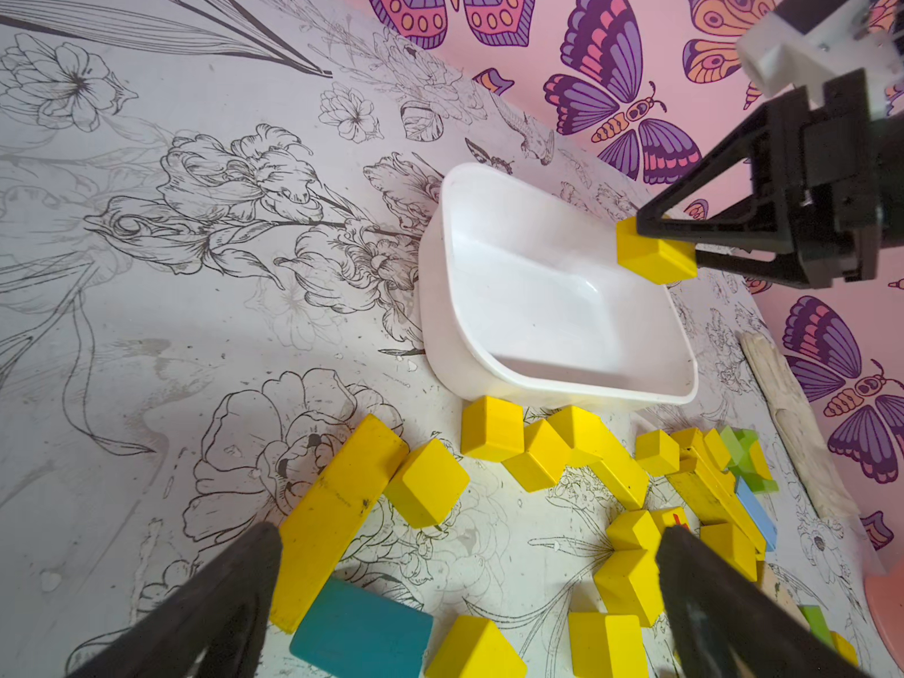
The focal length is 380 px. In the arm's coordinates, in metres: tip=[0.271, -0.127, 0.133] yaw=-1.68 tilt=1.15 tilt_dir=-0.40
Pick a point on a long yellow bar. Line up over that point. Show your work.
Long yellow bar: pixel (334, 514)
Going straight down, the gripper lands at: (335, 574)
Offset right in the picture ≈ -0.007 m
Offset up in the picture ≈ 0.022 m
Picture right, in the arm's axes = (cos(yaw), sin(yaw)) = (cos(-1.68), sin(-1.68)) = (-0.109, -0.994)
Picture up, in the arm's axes = (-sin(yaw), cos(yaw)) = (0.994, -0.109)
Move = offset right × picture right + offset up × picture up = -0.007 × (-0.109, -0.994) + 0.022 × (0.994, -0.109) = (0.023, 0.005) m
Target = tip + move = (0.271, -0.127) + (0.023, 0.005) = (0.294, -0.122) m
Length of the move = √(0.023² + 0.005²) = 0.024 m
Already lined up (within 0.02 m)? 0.024 ≥ 0.02, so no
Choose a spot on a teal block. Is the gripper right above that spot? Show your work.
Teal block: pixel (362, 634)
Going straight down, the gripper lands at: (335, 574)
Offset right in the picture ≈ 0.010 m
Offset up in the picture ≈ -0.021 m
Picture right, in the arm's axes = (cos(yaw), sin(yaw)) = (cos(-1.68), sin(-1.68)) = (-0.109, -0.994)
Picture up, in the arm's axes = (-sin(yaw), cos(yaw)) = (0.994, -0.109)
Move = offset right × picture right + offset up × picture up = 0.010 × (-0.109, -0.994) + (-0.021) × (0.994, -0.109) = (-0.022, -0.008) m
Target = tip + move = (0.271, -0.127) + (-0.022, -0.008) = (0.249, -0.135) m
Length of the move = √((-0.022)² + (-0.008)²) = 0.023 m
Lined up (within 0.02 m)? 0.023 ≥ 0.02, so no
